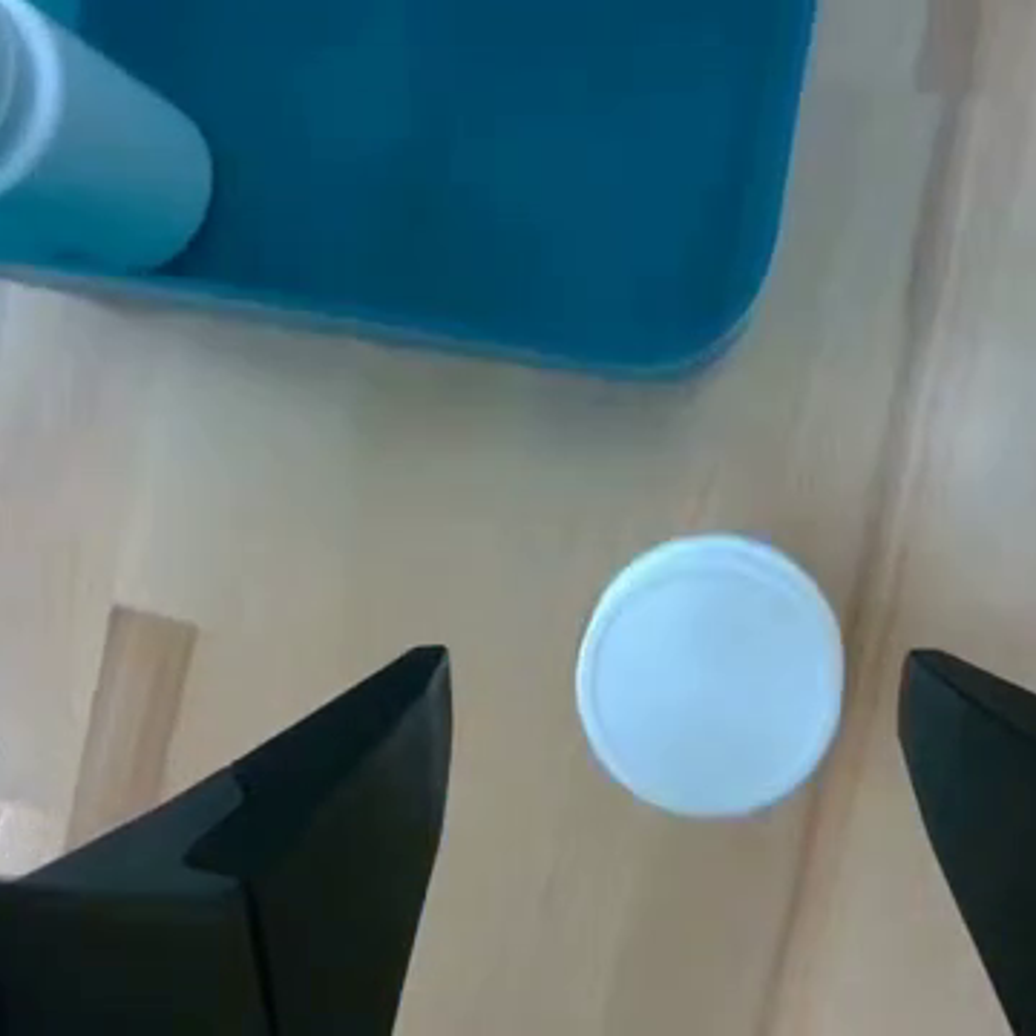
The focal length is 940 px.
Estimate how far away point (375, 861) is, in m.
0.079
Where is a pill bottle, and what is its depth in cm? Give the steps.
Location: (709, 677)
Opposite edges: (707, 536), (707, 815)
Apparent span = 815 − 536 = 279 px
Real span ≈ 3.8 cm
Depth = focal length × real span ÷ apparent span = 940 × 3.8 ÷ 279 = 12.8 cm
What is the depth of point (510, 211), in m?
0.203
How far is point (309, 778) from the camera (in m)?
0.072
